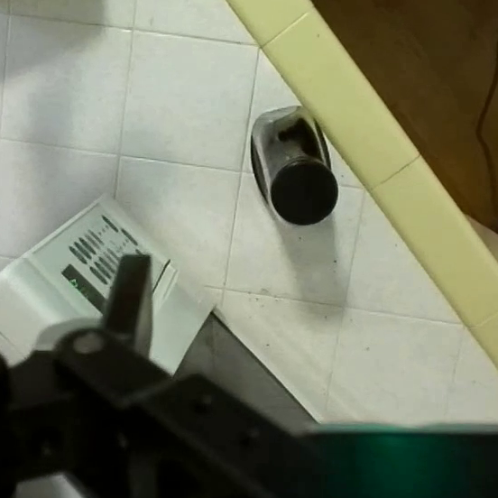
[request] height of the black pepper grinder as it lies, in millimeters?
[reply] 184mm
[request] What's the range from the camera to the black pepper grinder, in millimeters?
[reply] 393mm
